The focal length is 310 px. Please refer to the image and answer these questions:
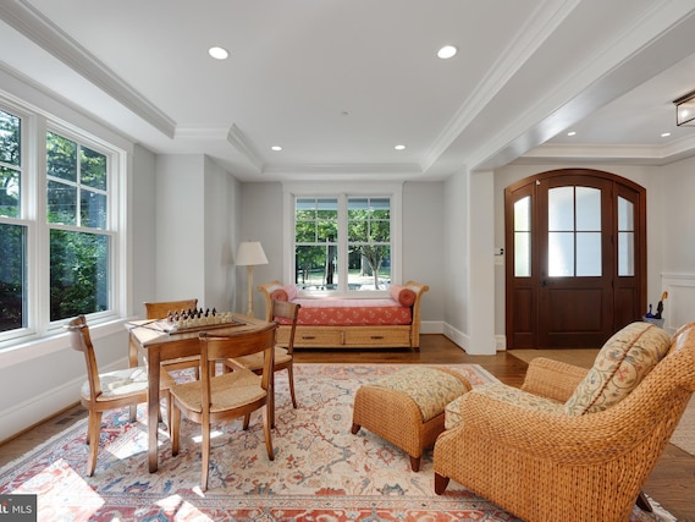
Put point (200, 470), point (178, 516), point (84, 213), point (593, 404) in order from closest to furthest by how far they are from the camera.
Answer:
1. point (593, 404)
2. point (178, 516)
3. point (200, 470)
4. point (84, 213)

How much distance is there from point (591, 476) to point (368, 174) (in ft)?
13.5

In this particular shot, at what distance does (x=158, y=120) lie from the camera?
2948mm

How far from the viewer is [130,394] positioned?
70.2 inches

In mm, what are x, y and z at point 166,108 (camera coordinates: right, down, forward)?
(-1665, -1403, 2856)

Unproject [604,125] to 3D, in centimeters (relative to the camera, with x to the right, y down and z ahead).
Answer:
(266, -141, 330)

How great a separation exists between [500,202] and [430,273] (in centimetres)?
149

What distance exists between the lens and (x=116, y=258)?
3216 millimetres

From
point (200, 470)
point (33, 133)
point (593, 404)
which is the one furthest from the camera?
point (33, 133)

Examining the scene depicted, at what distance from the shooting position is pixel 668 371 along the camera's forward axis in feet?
3.37

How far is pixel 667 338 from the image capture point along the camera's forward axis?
4.27 ft

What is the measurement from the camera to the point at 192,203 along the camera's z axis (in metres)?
3.63

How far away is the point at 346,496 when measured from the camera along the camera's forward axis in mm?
1605

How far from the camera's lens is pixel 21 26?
5.57 ft

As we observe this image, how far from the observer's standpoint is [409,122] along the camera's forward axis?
10.5 ft

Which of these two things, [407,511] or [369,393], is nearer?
[407,511]

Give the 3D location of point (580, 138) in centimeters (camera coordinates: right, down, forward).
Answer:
(270, -142, 368)

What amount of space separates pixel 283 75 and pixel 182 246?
230 cm

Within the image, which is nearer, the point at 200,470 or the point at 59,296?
the point at 200,470

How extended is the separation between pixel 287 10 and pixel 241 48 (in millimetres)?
483

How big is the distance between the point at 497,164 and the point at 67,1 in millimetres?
3860

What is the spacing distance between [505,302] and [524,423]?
3.33 meters
